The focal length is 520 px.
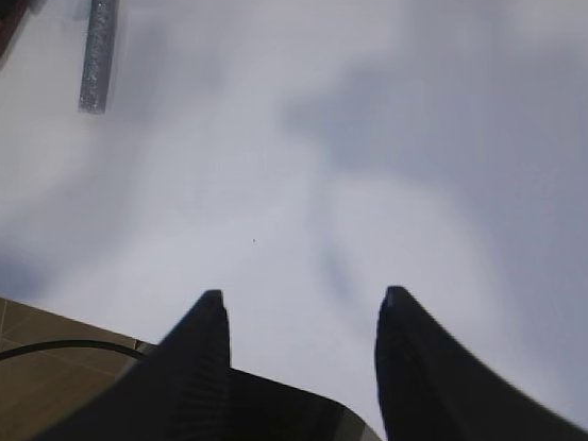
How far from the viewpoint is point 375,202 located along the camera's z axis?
12.35 inches

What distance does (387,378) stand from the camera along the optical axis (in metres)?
0.108

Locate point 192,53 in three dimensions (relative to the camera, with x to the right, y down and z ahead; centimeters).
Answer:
(-6.6, -11.0, 33.9)

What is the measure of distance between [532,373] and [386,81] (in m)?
0.187

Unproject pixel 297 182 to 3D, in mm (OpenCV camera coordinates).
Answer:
(2, -24, 325)

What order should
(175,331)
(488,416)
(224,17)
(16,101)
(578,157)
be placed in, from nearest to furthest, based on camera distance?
(488,416) < (175,331) < (578,157) < (224,17) < (16,101)

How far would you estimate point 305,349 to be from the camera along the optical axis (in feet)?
1.072

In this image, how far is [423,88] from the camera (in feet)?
1.003

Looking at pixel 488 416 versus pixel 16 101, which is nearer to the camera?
pixel 488 416

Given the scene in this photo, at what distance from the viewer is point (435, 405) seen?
7.8cm

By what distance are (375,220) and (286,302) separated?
0.076 meters

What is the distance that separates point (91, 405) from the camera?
0.076 metres

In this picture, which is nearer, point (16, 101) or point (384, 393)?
point (384, 393)

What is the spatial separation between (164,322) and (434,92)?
0.224 meters

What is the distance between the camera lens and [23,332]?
47.18 inches

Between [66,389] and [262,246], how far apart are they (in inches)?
43.69

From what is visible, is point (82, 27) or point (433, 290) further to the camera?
point (82, 27)

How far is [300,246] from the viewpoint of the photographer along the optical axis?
32.6 cm

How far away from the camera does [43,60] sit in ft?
1.198

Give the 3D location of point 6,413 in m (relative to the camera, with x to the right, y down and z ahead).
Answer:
(-0.678, 0.456, 1.284)

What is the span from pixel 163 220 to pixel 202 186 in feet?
0.116

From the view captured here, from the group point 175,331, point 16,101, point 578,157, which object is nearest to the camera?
point 175,331

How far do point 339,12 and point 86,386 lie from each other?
116.4cm
